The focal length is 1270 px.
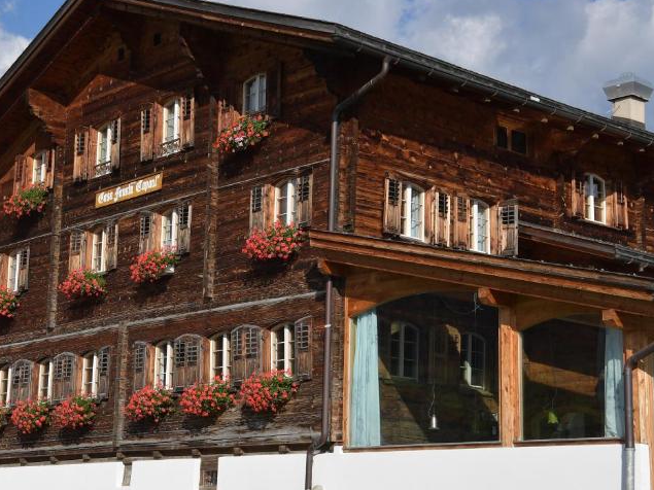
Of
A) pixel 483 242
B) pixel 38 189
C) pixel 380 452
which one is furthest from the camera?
pixel 38 189

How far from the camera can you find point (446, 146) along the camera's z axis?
1003 inches

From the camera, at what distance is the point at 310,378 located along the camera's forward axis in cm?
2354

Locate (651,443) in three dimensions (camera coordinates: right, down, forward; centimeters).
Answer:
(441, 270, 1752)

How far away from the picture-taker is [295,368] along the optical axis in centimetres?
2402

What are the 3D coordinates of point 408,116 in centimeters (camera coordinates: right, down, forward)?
(159, -251, 2493)

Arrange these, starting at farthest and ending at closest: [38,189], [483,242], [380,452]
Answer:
[38,189] → [483,242] → [380,452]

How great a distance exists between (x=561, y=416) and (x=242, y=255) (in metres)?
7.73

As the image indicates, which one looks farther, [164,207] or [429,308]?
[164,207]

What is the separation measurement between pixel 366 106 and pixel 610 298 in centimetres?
793

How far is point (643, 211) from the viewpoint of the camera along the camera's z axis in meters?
29.8

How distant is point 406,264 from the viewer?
21053 mm

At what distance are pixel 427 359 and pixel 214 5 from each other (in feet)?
27.5

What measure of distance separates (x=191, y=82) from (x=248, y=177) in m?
3.37

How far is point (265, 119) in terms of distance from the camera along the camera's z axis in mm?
25698

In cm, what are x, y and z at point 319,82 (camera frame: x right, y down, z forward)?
(-14, -315, 2469)

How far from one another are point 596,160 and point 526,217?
3085 millimetres

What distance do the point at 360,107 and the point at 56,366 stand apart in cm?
1113

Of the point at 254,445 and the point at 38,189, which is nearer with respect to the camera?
the point at 254,445

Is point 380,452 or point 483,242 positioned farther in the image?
point 483,242

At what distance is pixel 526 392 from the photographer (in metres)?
20.1

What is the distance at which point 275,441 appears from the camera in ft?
78.5

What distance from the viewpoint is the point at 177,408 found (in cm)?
2672
